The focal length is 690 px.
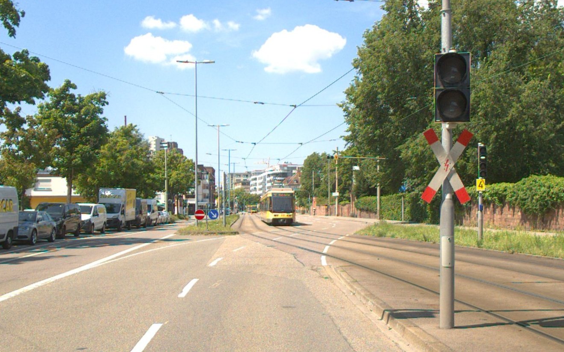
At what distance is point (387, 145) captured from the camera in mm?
53722

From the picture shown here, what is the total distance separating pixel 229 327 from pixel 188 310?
63.9 inches

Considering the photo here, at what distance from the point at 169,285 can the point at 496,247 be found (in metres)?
12.5

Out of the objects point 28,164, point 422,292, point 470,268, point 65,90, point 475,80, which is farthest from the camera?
point 65,90

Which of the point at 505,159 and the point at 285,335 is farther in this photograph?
the point at 505,159

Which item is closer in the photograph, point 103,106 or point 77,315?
point 77,315

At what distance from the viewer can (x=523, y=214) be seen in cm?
3674

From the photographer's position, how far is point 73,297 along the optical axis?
11666 mm

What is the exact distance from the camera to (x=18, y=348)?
7406 millimetres

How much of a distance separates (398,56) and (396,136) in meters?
8.86

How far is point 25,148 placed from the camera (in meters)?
39.5

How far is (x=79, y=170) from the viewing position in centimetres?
4945

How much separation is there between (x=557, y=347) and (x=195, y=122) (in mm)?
37500

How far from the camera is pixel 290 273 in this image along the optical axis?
15.6 m

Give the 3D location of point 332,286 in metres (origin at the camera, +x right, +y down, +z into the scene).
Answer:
(0.96, 2.01, 13.07)

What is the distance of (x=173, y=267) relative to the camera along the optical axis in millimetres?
17382

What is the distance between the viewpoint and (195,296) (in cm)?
1172

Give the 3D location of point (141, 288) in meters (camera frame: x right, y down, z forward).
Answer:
(-2.65, 2.03, 12.94)

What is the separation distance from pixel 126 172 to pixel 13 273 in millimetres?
52323

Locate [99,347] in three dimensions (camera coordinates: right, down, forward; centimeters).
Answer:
(-197, 176, 739)

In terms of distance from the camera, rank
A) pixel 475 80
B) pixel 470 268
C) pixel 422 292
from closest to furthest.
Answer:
1. pixel 422 292
2. pixel 470 268
3. pixel 475 80

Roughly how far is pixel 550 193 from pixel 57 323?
2819 cm

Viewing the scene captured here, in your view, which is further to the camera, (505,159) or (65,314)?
(505,159)
